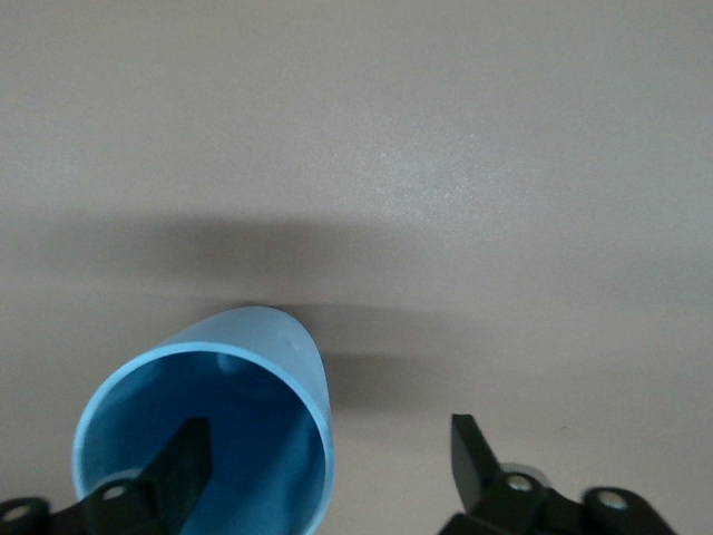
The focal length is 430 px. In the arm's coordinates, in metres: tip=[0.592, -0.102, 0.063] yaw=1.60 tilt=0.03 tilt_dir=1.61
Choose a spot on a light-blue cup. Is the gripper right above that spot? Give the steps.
Light-blue cup: pixel (283, 456)
Where the gripper would land: (330, 426)
Gap right in the picture: about -0.023 m
Gap up in the picture: about -0.025 m
Picture right, in the arm's axes = (cos(yaw), sin(yaw)) = (cos(1.60), sin(1.60)) = (-0.029, 1.000)
Picture up, in the arm's axes = (-sin(yaw), cos(yaw)) = (-1.000, -0.029)
Move = gap right * picture right + gap up * picture up = -0.023 * (-0.029, 1.000) + (-0.025) * (-1.000, -0.029) = (0.026, -0.022) m
Goal = tip + move = (0.592, -0.102) + (0.026, -0.022) = (0.618, -0.124) m
Distance to move = sqrt(0.026^2 + (-0.022)^2) = 0.034 m
Lined up (within 0.02 m)? 0.034 >= 0.02, so no
